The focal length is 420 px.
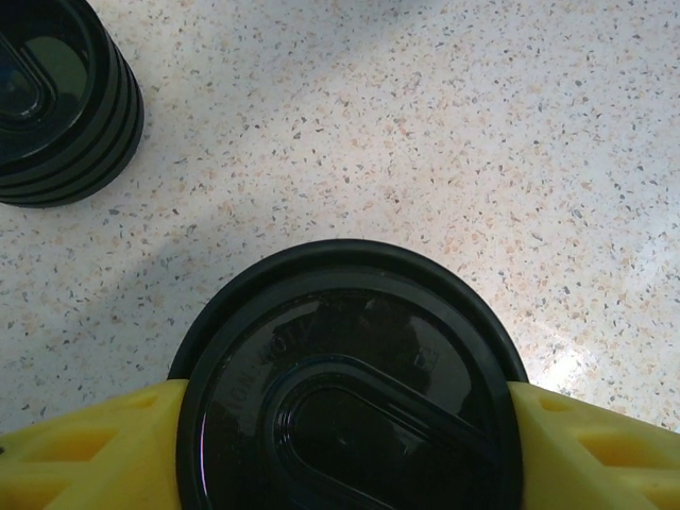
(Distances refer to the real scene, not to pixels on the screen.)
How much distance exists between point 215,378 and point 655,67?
0.939 ft

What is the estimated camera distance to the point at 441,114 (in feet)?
0.722

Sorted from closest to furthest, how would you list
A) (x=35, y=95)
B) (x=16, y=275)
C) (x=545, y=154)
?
(x=35, y=95)
(x=16, y=275)
(x=545, y=154)

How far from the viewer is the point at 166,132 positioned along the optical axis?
0.685 ft

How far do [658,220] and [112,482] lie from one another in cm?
25.8

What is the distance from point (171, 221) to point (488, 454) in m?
0.171

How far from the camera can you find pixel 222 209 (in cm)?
20.2

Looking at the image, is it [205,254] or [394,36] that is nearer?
[205,254]

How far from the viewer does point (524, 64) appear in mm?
230

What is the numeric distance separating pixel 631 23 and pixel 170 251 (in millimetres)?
287

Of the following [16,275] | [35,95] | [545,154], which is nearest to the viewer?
[35,95]

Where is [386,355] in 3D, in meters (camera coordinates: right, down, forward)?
(0.010, 0.022, 0.089)

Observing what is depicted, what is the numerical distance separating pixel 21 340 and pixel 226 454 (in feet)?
0.517

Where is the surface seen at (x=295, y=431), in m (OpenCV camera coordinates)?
(-0.009, 0.037, 0.086)

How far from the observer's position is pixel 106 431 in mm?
70

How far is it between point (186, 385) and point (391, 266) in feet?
0.176

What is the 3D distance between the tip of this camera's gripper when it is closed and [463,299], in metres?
0.037

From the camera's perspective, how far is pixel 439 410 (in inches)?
3.38

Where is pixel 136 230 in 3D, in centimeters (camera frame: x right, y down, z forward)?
(-9.8, -1.2, 19.8)

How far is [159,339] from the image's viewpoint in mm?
188

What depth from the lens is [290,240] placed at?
20.1cm

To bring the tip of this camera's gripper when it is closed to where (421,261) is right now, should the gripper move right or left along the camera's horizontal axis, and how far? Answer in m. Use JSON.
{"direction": "right", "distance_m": 0.019}

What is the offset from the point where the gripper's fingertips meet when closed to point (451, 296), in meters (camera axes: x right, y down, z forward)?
(0.025, -0.024, 0.006)

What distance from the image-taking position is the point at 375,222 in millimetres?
205

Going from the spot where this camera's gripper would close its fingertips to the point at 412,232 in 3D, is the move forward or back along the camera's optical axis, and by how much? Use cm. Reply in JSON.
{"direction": "forward", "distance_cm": 11.2}

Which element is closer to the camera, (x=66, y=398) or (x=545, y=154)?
(x=66, y=398)

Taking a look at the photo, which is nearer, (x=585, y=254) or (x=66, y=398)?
(x=66, y=398)
